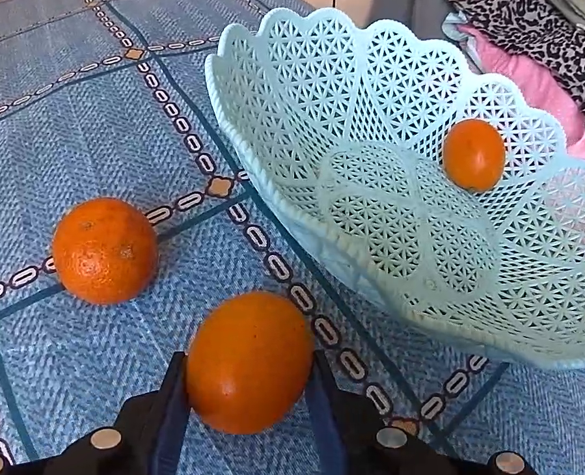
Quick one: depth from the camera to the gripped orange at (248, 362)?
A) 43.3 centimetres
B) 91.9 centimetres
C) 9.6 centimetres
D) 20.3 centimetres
C)
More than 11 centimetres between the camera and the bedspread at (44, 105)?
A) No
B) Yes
B)
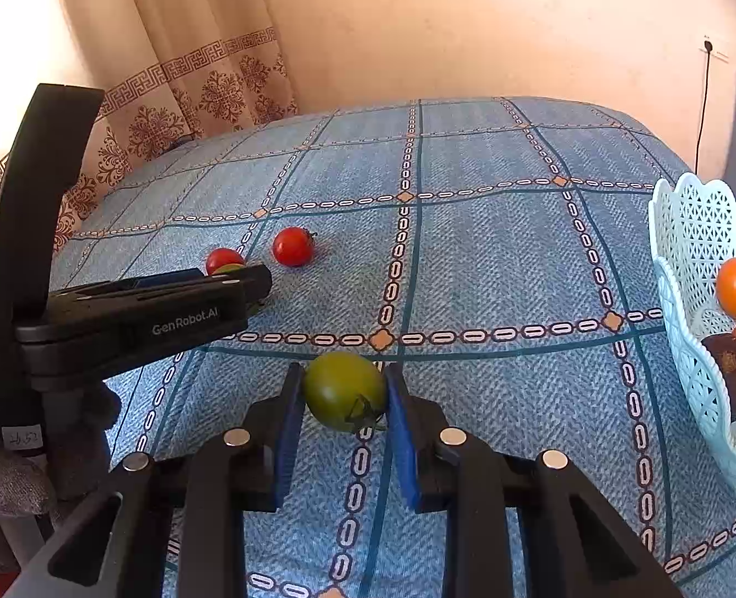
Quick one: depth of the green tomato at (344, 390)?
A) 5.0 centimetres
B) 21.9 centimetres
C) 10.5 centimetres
C)
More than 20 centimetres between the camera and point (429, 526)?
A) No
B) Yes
A)
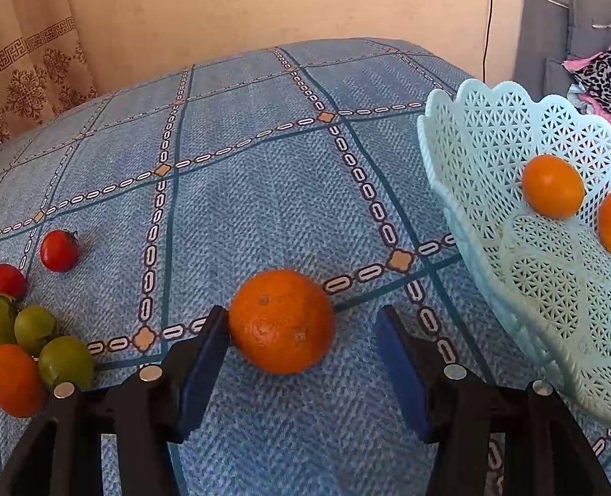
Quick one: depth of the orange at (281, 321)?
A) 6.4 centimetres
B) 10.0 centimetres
B)
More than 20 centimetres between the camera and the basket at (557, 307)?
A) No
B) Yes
A)
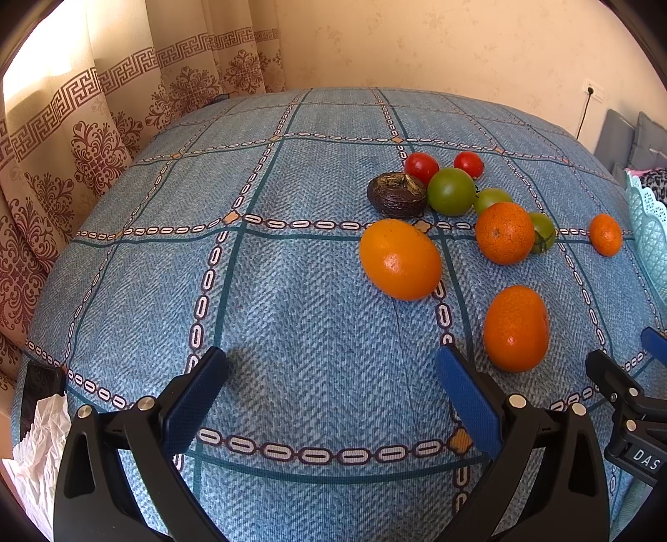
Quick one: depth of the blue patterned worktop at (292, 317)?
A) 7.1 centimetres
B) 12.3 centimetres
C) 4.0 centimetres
B)
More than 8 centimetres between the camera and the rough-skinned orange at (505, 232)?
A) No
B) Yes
B)
